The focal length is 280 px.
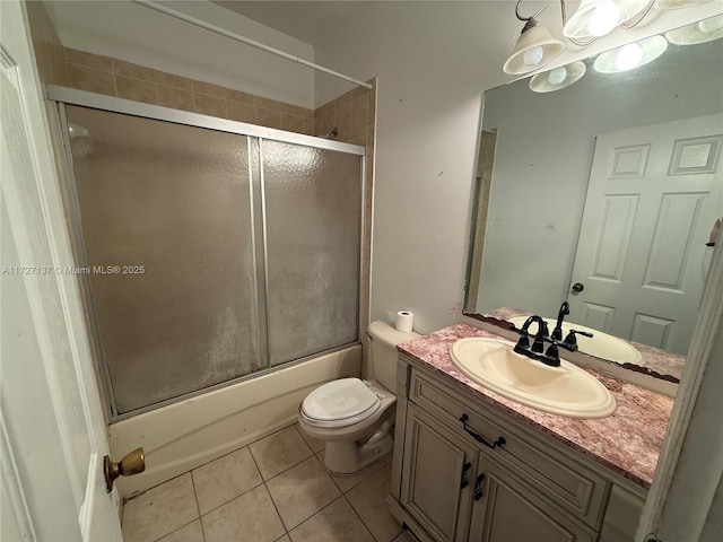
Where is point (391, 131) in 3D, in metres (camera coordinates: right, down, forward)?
(0.18, -0.82, 1.64)

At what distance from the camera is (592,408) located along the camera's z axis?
761mm

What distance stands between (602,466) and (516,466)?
22 centimetres

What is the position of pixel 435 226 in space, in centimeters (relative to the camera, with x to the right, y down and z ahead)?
(39, -23, 146)

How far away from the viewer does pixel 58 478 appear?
1.03ft

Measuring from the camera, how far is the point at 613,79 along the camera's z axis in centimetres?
90

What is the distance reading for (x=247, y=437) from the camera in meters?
1.67

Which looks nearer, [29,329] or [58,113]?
[29,329]

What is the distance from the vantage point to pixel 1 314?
246mm

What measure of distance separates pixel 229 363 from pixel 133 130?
1.22 meters

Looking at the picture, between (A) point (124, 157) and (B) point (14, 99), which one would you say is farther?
(A) point (124, 157)

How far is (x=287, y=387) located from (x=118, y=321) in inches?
38.4

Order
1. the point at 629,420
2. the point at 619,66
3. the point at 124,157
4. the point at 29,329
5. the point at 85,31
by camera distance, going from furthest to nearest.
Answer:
1. the point at 85,31
2. the point at 124,157
3. the point at 619,66
4. the point at 629,420
5. the point at 29,329

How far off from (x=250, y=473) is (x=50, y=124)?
69.3 inches

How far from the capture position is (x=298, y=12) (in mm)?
1757

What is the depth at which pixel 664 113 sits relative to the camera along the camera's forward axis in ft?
2.71

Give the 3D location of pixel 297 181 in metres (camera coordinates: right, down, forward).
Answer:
(-0.38, -0.54, 1.66)

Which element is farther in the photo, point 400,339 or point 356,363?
point 356,363

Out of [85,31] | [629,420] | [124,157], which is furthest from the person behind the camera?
[85,31]

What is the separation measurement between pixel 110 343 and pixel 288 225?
1011 millimetres

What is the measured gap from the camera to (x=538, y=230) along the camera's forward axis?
1.12 metres

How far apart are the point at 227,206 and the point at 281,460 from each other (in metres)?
1.44

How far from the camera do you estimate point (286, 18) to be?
5.98ft
